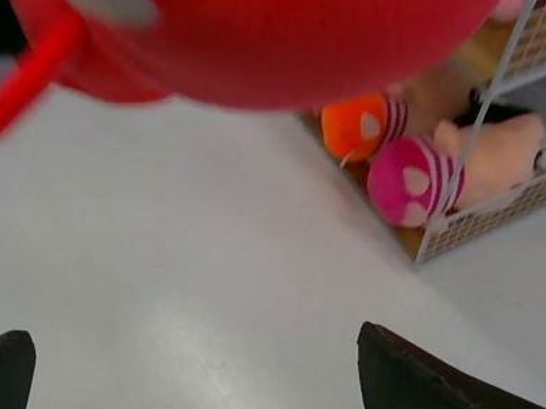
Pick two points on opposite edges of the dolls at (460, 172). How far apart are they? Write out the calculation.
Physical size ≈ 8.8 cm
Edge pixels: (442, 121), (473, 206)
Size in the image = √((473 - 442)² + (206 - 121)²) = 90 px
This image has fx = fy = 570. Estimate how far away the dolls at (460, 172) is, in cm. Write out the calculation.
Depth = focal length · physical size / size in the image = 570 · 8.8 / 90 = 55.7 cm
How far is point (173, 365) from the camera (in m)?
0.567
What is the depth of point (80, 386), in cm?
56.8
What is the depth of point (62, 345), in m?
0.593
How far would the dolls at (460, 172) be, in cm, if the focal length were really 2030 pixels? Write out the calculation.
Depth = focal length · physical size / size in the image = 2030 · 8.8 / 90 = 198.5 cm
